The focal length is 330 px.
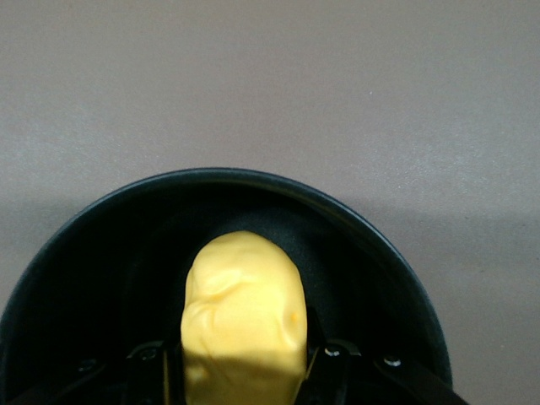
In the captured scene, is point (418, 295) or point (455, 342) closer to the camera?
point (418, 295)

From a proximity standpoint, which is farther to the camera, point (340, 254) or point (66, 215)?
point (66, 215)

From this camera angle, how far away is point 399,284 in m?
0.121

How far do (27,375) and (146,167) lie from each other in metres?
0.119

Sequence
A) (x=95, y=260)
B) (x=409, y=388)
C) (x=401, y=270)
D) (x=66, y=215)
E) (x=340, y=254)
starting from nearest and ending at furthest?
(x=409, y=388)
(x=401, y=270)
(x=95, y=260)
(x=340, y=254)
(x=66, y=215)

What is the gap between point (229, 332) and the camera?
11.2cm

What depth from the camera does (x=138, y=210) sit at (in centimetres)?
15.4

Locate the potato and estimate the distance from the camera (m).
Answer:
(245, 313), 0.114 m

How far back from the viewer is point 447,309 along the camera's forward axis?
0.659 feet

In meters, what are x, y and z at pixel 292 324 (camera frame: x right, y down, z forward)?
(0.007, 0.043, 0.117)

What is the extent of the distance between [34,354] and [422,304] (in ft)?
0.517

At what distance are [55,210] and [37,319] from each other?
9.2cm

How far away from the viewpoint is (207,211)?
197 mm

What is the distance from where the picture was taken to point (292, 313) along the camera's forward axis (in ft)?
0.388

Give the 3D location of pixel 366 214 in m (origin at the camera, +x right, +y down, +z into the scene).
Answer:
(0.058, 0.007, 0.201)

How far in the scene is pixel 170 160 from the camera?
20.3 centimetres

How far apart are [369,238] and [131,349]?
170 millimetres

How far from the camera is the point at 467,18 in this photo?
0.198m
